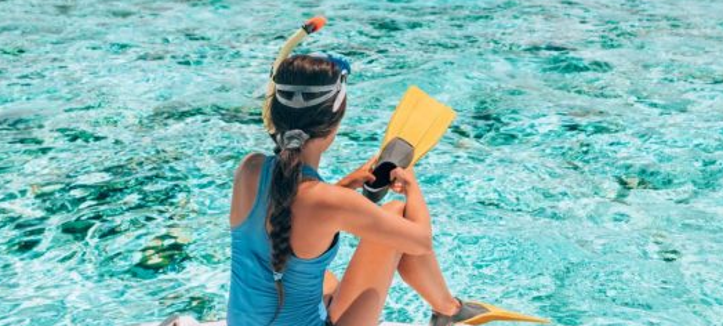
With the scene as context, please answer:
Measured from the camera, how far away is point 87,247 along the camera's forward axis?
5.14 meters

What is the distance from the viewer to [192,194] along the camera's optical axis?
598cm

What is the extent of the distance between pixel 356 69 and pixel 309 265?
309 inches

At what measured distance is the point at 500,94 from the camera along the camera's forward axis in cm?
867

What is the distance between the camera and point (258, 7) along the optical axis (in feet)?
49.9

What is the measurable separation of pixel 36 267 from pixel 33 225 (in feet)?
2.01

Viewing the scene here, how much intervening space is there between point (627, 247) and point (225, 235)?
8.35 ft

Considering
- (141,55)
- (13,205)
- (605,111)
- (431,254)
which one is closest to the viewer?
(431,254)

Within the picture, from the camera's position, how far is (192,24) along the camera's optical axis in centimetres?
1327

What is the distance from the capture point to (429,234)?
259cm

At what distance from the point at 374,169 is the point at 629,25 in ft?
35.9

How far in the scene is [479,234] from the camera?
5.30 m

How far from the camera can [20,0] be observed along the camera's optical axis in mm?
15847

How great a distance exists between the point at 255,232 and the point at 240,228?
56 mm

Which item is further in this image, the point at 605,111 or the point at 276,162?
the point at 605,111

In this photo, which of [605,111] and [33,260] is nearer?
[33,260]

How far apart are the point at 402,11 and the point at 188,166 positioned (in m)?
8.95

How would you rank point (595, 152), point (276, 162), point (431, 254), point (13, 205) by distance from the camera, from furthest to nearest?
point (595, 152) > point (13, 205) > point (431, 254) > point (276, 162)

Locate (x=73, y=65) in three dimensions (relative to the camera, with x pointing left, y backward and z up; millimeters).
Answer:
(3530, -10160, 1191)

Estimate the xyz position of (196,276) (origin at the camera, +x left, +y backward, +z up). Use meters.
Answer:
(0.97, -4.80, -0.67)

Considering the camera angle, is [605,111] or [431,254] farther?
[605,111]

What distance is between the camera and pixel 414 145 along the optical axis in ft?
10.2

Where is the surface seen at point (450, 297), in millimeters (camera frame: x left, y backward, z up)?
(-337, -3072, -509)
